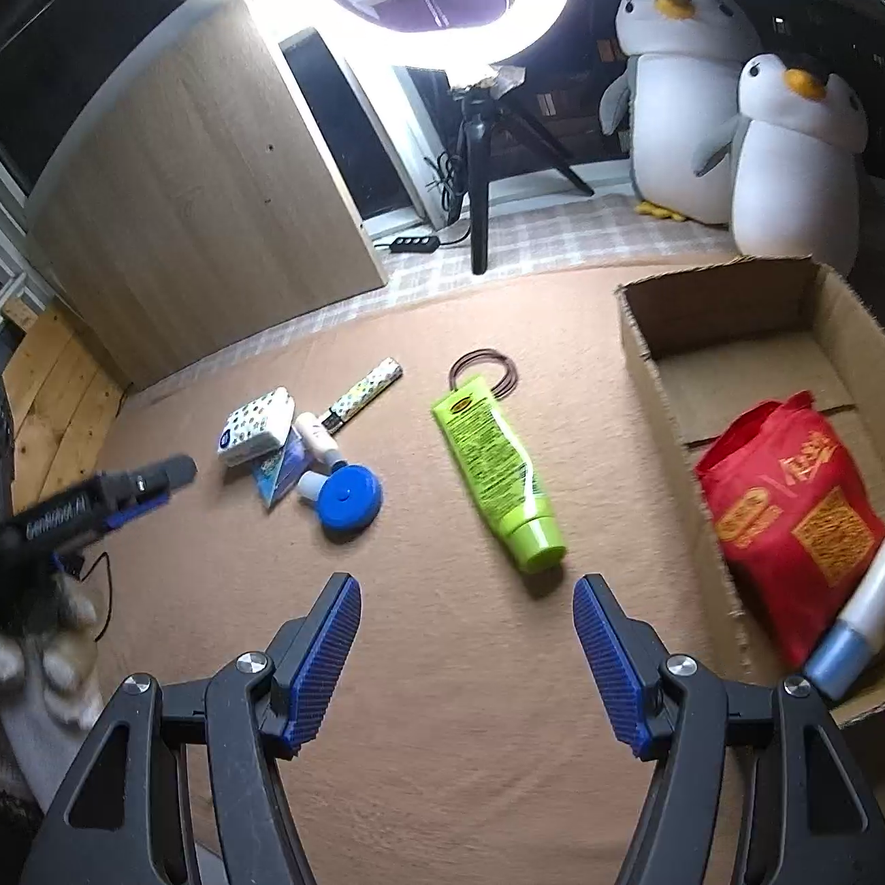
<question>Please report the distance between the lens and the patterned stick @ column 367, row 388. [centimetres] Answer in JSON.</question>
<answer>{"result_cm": 34.1}</answer>
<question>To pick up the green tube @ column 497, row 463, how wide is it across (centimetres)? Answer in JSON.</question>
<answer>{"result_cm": 4.2}</answer>
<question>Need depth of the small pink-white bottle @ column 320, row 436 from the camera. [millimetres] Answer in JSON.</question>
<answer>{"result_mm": 322}</answer>
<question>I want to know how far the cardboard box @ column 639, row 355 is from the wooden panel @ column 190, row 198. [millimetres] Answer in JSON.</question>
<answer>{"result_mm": 511}</answer>
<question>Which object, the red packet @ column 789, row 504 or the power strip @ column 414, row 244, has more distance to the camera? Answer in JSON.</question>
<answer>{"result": "power strip"}</answer>
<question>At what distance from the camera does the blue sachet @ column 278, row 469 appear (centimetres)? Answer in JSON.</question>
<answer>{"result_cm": 33.7}</answer>
